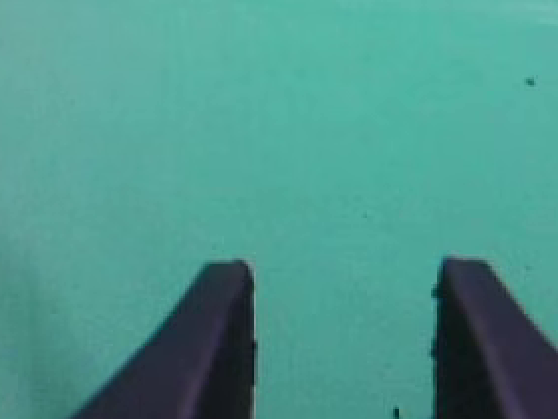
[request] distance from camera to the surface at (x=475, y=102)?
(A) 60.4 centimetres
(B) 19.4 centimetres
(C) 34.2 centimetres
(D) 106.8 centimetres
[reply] (C) 34.2 centimetres
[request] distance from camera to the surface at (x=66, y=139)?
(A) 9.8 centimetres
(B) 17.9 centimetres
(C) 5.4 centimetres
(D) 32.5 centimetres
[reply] (D) 32.5 centimetres
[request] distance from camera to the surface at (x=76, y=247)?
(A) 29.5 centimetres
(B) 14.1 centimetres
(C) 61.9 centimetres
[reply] (A) 29.5 centimetres
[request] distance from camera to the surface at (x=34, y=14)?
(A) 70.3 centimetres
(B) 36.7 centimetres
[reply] (B) 36.7 centimetres
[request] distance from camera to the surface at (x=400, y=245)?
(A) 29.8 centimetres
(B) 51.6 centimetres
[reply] (A) 29.8 centimetres
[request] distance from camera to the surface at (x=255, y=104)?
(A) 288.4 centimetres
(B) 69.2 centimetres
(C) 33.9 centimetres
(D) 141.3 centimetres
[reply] (C) 33.9 centimetres
